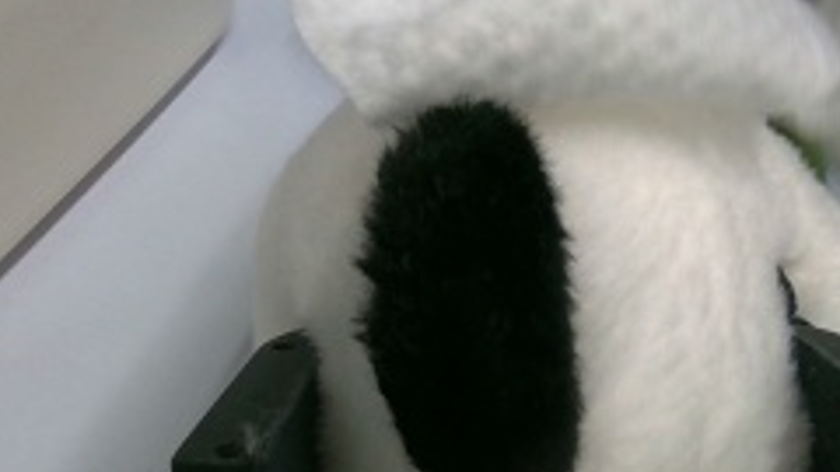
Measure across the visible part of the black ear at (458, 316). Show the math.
True span ~ 2.3 cm
Endpoints: (360, 324), (573, 307)
Span in pixels = sqrt((573 - 360)**2 + (324 - 307)**2) = 214 px
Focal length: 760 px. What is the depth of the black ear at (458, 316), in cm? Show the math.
Depth = focal length * true span / span in pixels = 760 * 2.3 / 214 = 8.2 cm
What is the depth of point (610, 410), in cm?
9.8
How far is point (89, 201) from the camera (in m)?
0.27
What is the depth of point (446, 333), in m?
0.08
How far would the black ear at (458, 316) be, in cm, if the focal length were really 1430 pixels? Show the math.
Depth = focal length * true span / span in pixels = 1430 * 2.3 / 214 = 15.4 cm
